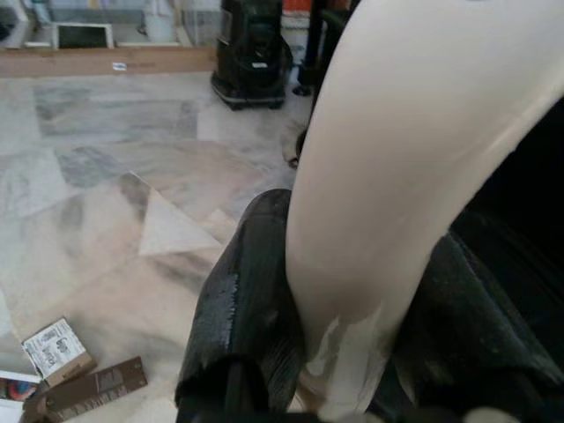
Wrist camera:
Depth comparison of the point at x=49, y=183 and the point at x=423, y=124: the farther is the point at x=49, y=183.
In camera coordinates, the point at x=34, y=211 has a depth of 0.992m.
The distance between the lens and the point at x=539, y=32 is 0.060m.
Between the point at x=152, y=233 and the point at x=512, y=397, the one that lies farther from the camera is the point at x=152, y=233.
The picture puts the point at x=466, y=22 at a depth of 0.061m.
